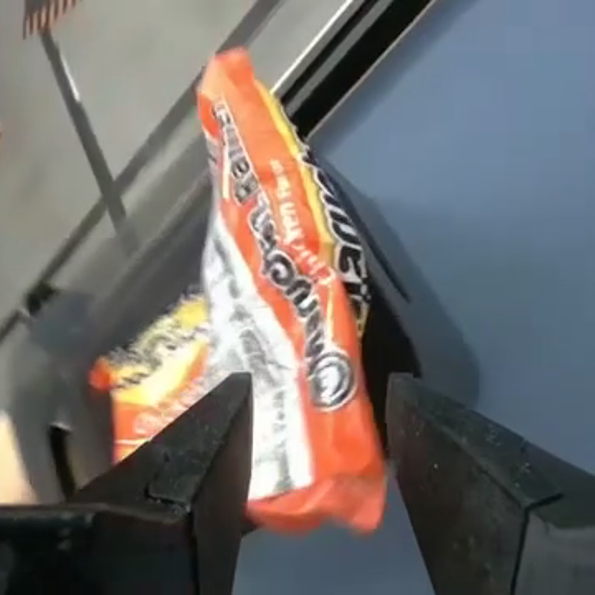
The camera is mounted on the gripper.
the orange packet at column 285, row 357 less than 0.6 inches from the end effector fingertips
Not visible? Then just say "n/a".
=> No.
